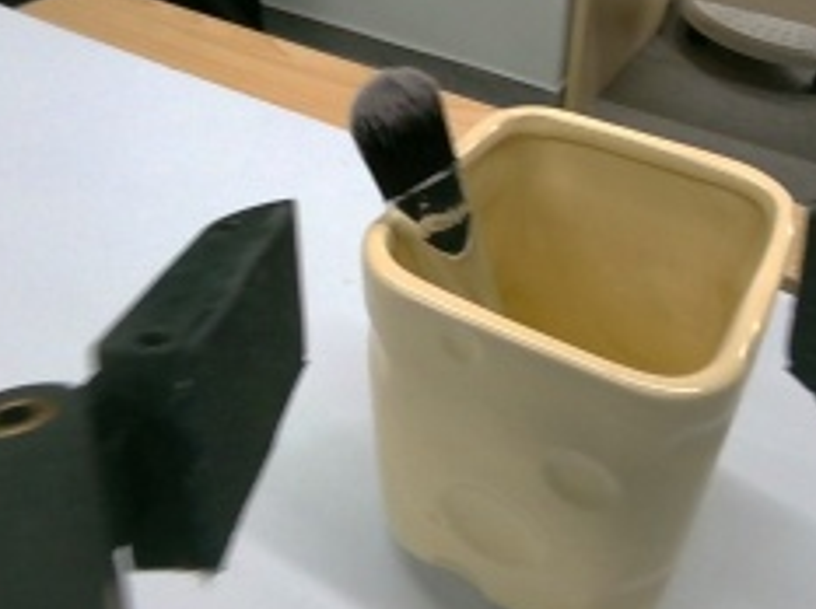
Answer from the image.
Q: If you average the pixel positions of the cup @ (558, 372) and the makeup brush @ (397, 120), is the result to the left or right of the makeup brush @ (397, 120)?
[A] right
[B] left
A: [A]
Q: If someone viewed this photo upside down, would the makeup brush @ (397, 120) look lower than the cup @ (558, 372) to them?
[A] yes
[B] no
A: [A]
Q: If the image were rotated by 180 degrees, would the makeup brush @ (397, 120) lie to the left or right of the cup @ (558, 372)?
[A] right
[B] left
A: [A]
